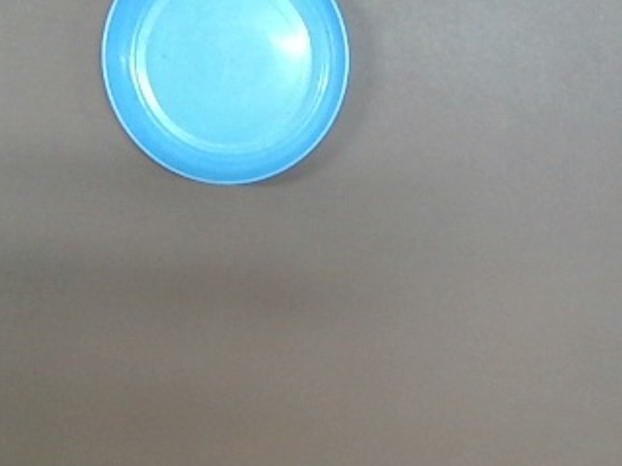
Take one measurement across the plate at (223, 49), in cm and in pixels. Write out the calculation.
True span: about 19.7 cm
Edge pixels: (102, 58), (348, 58)
Apparent span = 348 - 102 = 246 px
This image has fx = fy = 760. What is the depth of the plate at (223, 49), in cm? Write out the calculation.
Distance from the camera = focal length * true span / apparent span = 760 * 19.7 / 246 = 60.9 cm
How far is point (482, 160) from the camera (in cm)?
62.6
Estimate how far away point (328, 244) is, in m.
0.643
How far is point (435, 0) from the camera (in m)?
0.606
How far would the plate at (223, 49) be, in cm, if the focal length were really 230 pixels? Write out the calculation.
Distance from the camera = focal length * true span / apparent span = 230 * 19.7 / 246 = 18.4 cm
